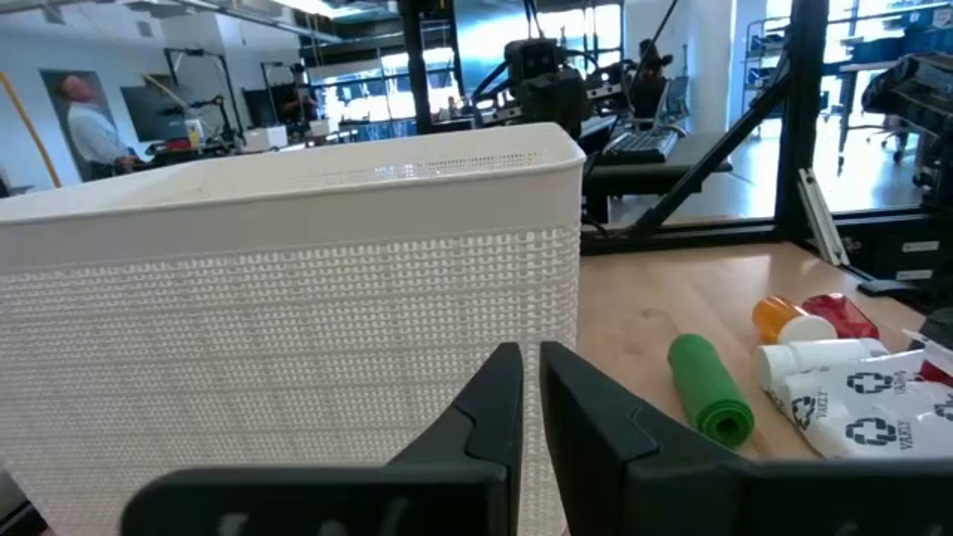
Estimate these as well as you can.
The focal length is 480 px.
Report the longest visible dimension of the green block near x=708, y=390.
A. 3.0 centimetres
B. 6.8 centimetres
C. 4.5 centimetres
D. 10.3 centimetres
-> D.
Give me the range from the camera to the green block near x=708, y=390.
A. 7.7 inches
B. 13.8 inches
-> B.
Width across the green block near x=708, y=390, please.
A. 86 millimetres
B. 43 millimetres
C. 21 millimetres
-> B.
